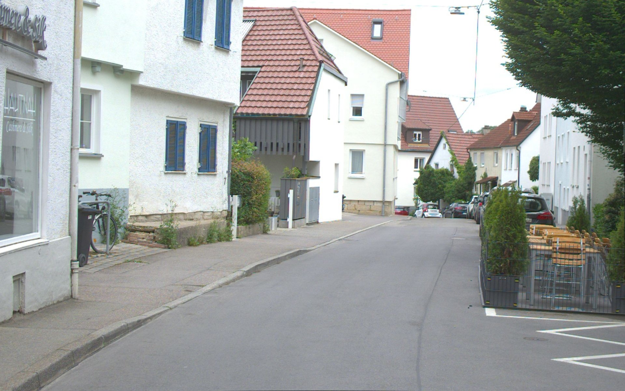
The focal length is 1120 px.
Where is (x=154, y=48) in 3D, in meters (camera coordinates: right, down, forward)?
(-3.01, -2.75, 21.58)

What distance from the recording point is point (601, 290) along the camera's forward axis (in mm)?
15221

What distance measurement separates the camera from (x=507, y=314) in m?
13.7

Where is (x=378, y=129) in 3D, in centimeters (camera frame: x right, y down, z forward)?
(360, -327, 5881)

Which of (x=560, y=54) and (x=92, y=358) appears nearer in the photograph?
(x=92, y=358)

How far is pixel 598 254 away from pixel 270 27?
30.7 meters

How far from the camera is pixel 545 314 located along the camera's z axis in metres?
13.8

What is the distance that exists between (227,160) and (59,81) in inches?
548

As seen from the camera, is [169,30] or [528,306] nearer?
[528,306]

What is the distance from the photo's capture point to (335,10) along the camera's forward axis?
66.6 metres

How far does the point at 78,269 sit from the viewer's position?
1281 cm

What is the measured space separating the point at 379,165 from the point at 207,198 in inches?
1365

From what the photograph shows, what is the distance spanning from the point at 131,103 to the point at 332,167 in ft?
66.0

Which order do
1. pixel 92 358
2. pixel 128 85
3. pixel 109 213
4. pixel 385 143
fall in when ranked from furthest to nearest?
pixel 385 143, pixel 128 85, pixel 109 213, pixel 92 358

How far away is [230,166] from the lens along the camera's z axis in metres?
25.9

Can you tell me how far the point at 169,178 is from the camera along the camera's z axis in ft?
75.6

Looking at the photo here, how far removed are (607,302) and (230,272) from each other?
6014mm

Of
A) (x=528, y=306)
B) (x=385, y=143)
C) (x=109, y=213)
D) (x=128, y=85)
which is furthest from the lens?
(x=385, y=143)

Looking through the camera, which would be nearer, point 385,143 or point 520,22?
point 520,22

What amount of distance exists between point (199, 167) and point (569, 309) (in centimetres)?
1151

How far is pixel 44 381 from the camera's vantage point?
7.76 m

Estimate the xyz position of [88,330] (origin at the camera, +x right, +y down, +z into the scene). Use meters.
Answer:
(-2.07, 1.29, 10.42)

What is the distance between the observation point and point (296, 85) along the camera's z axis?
4015 cm
